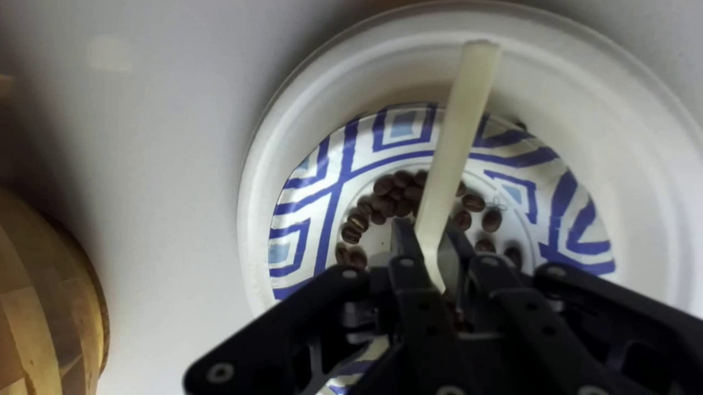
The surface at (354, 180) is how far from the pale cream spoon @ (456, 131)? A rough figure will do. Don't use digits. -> Seven centimetres.
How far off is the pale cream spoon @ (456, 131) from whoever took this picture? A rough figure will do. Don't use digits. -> Fourteen centimetres.
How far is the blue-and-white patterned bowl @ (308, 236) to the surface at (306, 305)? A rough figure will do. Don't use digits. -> Nine centimetres.
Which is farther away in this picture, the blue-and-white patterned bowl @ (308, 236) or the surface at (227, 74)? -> The surface at (227, 74).
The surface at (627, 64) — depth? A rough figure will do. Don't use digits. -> Fifteen centimetres.
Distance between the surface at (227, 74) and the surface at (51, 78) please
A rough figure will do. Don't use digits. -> Fifteen centimetres.
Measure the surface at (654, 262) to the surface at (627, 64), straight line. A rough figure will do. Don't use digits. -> Eight centimetres.
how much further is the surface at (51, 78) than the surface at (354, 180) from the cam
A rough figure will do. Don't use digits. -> Nine centimetres.
